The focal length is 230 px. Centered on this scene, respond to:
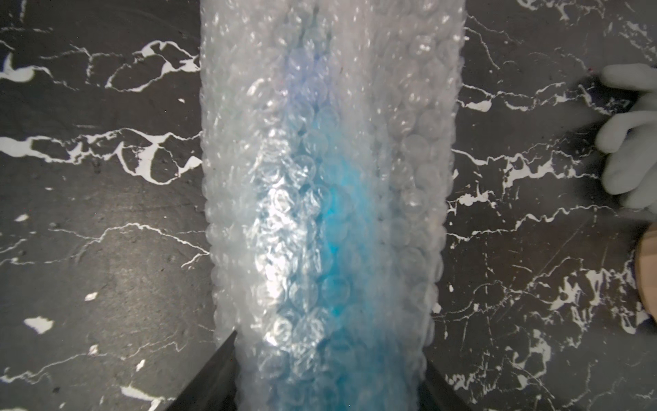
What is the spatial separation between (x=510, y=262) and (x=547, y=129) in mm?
120

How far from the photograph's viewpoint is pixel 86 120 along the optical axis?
11.3cm

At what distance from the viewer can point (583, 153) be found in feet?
0.698

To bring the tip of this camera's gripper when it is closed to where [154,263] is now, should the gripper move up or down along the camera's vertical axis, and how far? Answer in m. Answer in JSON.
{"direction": "up", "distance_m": 0.026}

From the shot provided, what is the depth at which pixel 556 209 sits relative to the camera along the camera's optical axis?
196 millimetres

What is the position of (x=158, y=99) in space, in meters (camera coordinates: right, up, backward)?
(-0.085, 0.054, -0.122)

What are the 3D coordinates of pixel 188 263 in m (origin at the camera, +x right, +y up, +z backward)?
(-0.066, -0.026, -0.117)

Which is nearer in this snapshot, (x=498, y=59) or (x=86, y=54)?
(x=86, y=54)

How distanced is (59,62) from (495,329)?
0.299 metres

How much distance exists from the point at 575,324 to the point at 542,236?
0.072 meters

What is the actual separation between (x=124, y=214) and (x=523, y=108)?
29.7 cm

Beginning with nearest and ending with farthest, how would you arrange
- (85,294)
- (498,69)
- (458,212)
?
(85,294)
(458,212)
(498,69)

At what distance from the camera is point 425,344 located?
0.148 m

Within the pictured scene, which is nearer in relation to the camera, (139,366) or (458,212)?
(139,366)

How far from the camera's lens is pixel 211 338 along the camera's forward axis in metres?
0.116

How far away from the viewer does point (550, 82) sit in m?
0.210

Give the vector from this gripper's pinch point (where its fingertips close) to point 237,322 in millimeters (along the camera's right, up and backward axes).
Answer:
(-29, 13, 14)

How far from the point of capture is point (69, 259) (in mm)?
105

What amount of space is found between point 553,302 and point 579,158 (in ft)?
0.415

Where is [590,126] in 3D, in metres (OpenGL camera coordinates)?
(0.260, 0.073, -0.219)

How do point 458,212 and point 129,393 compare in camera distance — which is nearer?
point 129,393

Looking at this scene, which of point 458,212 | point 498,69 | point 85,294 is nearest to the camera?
point 85,294

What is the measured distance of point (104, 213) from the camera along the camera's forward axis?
11.1 centimetres

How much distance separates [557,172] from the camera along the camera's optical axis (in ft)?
0.657

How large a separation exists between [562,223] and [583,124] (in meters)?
0.098

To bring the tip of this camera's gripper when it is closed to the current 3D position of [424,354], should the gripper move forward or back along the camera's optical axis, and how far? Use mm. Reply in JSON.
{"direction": "back", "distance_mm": 19}

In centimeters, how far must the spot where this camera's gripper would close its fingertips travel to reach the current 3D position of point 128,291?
9.4
